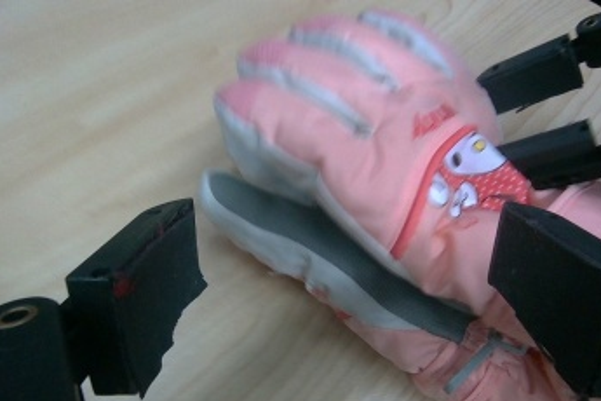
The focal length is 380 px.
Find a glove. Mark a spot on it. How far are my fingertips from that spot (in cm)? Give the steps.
Where the fingertips would meet: pixel (342, 234), depth ≈ 11.4 cm
Glove: pixel (357, 117), depth ≈ 12.7 cm
Forward = object depth − fingertip depth = 12.7 − 11.4 = 1.3 cm
Right of the fingertips ≈ 0.6 cm
Down from the fingertips ≈ -3.8 cm
Distance = √(forward² + right² + down²) = √(1.3² + 0.6² + (-3.8)²) = 4.1 cm
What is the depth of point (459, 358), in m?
0.141
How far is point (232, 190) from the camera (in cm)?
16.4
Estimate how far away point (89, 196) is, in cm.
19.3
